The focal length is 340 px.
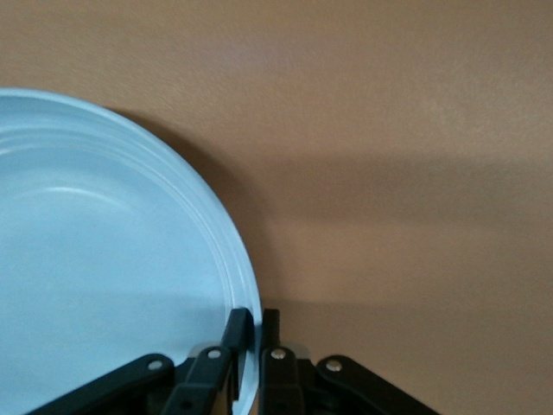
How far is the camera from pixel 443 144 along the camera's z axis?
0.489 feet

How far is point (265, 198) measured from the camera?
0.508ft

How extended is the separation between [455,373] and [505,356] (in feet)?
0.085

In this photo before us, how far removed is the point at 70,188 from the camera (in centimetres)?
15.2

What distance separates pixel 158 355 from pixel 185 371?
11 millimetres

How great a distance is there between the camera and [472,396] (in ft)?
0.569

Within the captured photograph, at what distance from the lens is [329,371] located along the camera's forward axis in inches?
4.22

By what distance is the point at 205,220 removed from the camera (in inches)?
5.89

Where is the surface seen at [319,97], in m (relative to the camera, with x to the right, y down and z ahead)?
(0.018, -0.049, 0.146)

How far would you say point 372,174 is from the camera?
0.499ft

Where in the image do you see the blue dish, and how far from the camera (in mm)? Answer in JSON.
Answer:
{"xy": [104, 259], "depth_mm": 159}

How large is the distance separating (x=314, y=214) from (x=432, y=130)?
6.4 cm

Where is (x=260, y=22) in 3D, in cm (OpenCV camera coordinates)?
(-0.8, -7.9, 14.1)

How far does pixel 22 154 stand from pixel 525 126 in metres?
0.223

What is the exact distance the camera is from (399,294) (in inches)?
6.42
